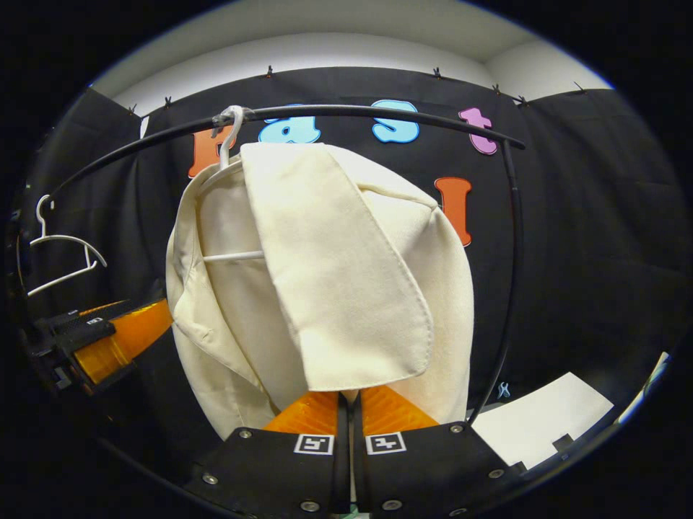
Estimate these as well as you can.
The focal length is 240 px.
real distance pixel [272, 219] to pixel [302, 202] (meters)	0.02
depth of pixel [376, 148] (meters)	0.76
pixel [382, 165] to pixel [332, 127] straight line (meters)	0.26
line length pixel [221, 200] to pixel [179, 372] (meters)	1.02
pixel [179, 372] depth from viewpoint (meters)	0.70
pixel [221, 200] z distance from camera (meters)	0.20
